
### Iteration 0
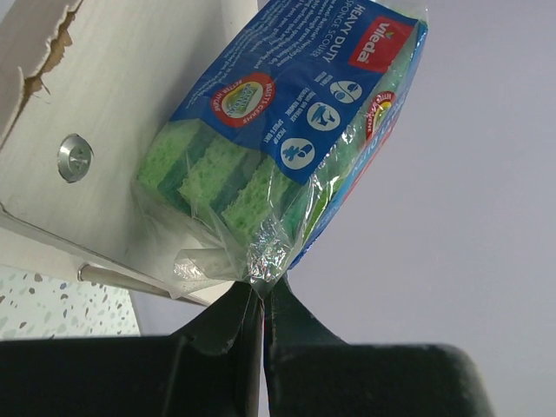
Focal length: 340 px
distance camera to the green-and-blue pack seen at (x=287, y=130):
11.2cm
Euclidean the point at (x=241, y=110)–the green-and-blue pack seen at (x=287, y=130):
1.8cm
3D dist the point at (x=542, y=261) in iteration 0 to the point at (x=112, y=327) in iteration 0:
90.3cm

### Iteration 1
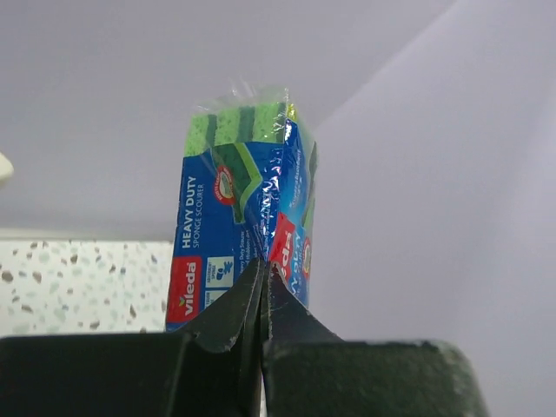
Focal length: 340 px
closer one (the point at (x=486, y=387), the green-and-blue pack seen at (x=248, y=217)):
the green-and-blue pack seen at (x=248, y=217)
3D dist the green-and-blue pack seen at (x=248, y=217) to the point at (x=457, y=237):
59.9cm

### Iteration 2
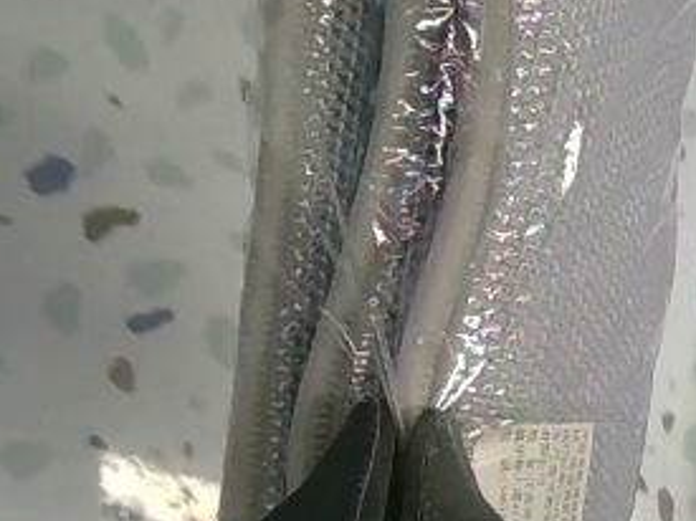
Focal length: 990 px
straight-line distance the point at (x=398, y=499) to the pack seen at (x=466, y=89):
6.0cm
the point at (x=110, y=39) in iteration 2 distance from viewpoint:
33.4cm
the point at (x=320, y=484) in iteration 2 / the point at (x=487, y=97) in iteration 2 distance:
6.1cm

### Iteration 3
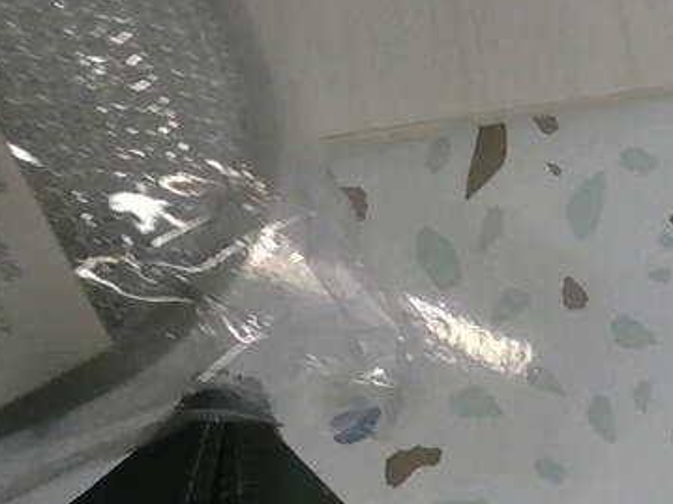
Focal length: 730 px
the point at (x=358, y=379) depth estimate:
21.6cm
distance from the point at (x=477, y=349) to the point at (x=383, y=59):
10.8cm
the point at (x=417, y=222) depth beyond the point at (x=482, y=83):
6.4cm
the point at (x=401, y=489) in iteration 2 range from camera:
11.4cm
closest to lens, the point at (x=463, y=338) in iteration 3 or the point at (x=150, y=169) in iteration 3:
the point at (x=150, y=169) in iteration 3
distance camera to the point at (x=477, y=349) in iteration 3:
22.9cm
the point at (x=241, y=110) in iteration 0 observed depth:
11.7cm
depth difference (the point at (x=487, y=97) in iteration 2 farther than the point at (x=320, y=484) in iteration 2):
3.0cm
